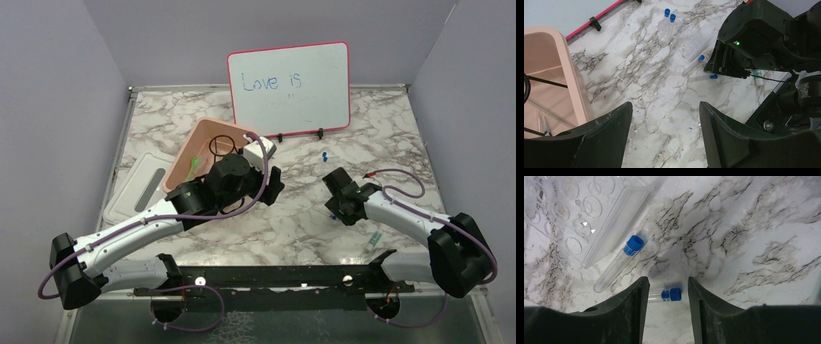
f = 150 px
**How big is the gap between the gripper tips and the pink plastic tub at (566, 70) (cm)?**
around 17.4 cm

